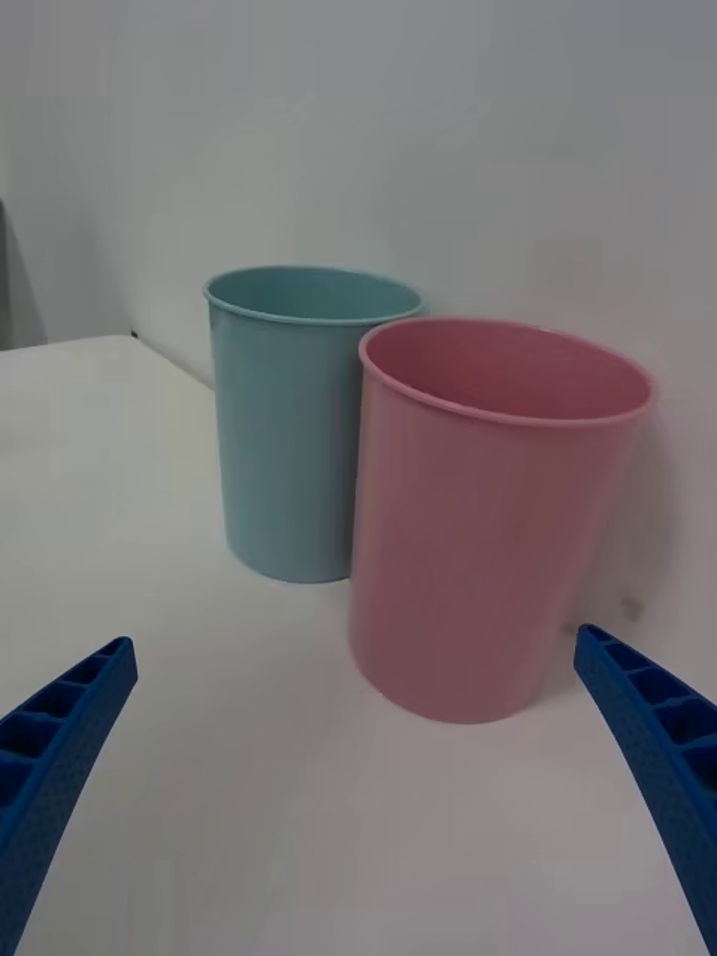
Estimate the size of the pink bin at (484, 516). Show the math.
Actual size ≈ 26.4 cm
Edge pixels: (494, 720), (508, 323)
Apparent size = √((508 − 494)² + (720 − 323)²) = 397 px
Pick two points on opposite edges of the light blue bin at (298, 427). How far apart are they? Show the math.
Actual size ≈ 26.9 cm
Edge pixels: (314, 266), (314, 583)
Apparent size = 583 − 266 = 317 px
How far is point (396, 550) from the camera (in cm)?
33.9
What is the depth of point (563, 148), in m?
0.362
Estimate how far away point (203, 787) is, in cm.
33.4
